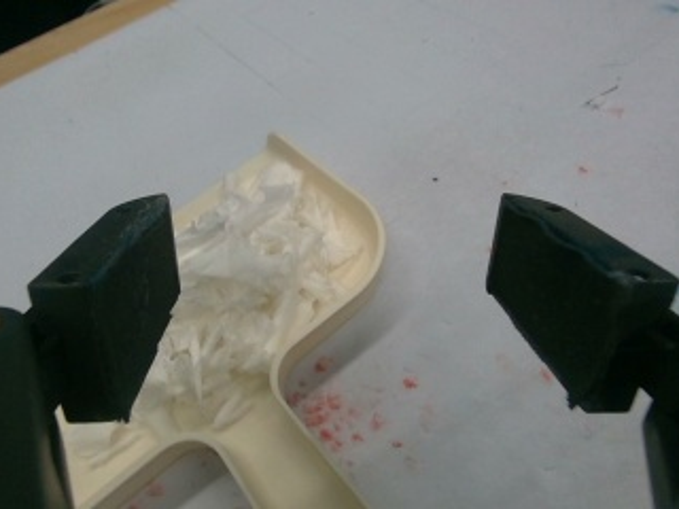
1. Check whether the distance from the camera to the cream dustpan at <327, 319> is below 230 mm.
yes
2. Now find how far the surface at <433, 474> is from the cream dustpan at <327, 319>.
around 61 mm
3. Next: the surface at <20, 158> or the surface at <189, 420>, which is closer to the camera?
the surface at <189, 420>
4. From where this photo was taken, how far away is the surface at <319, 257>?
around 179 mm
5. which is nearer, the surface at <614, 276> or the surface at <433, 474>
the surface at <614, 276>
